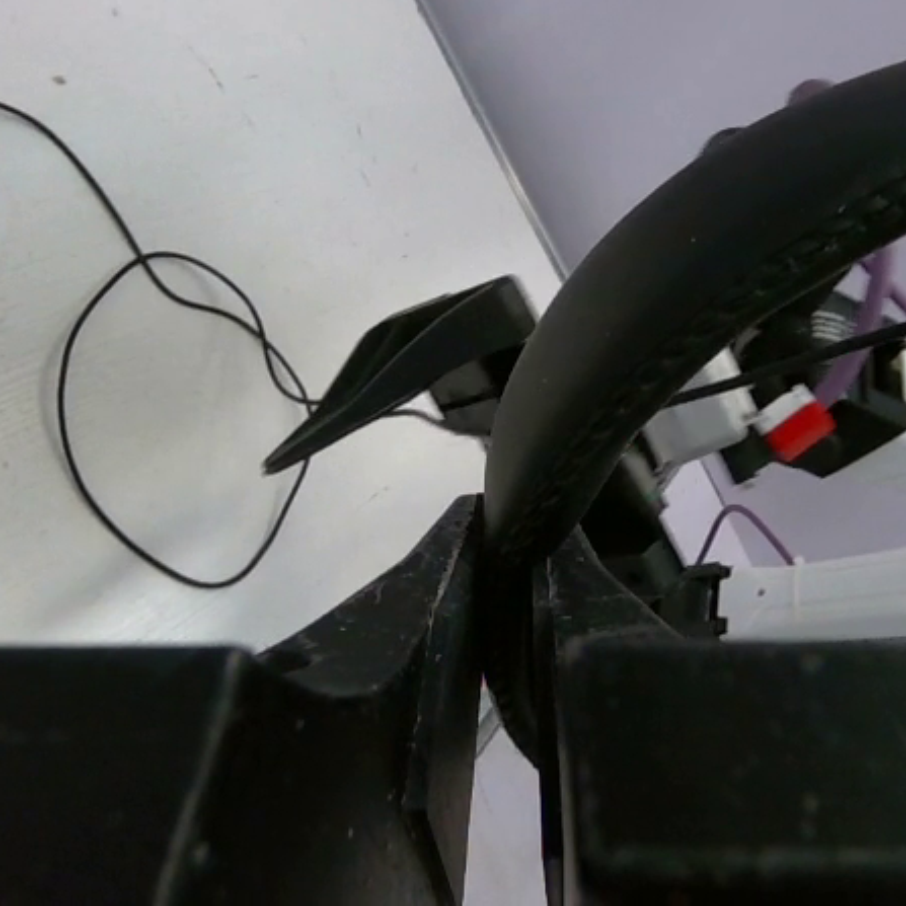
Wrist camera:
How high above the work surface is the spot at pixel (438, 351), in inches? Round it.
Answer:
10 inches
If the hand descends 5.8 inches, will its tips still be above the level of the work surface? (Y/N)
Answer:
Y
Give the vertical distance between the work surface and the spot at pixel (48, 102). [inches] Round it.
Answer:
0 inches
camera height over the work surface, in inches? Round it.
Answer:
18 inches
